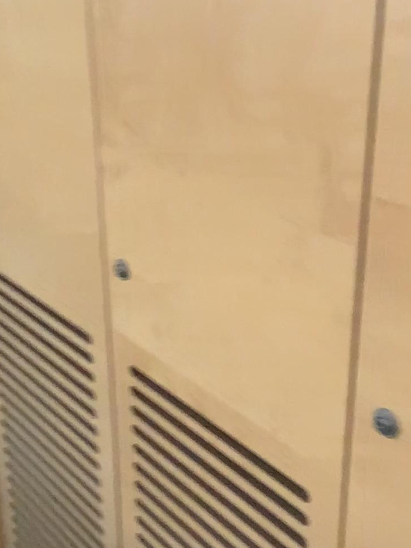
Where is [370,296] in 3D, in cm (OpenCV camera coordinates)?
(17, 2, 92)

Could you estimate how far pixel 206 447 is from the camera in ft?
4.27

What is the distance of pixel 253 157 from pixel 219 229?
4.8 inches

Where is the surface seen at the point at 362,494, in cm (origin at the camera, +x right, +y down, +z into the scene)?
(18, 25, 100)

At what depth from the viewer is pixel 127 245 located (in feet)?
4.30

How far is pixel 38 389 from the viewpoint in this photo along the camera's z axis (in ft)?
5.83

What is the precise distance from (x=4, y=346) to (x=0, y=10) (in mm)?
705

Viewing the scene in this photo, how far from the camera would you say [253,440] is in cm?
114

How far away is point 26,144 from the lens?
1530 millimetres

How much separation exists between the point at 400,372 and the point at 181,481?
58 centimetres

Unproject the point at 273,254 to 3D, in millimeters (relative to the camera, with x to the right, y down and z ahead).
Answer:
(79, -22, 1028)

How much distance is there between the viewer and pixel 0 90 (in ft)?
5.12

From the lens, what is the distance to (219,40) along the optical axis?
1.01m

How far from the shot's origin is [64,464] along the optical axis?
5.82 feet

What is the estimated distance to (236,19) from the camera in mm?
981
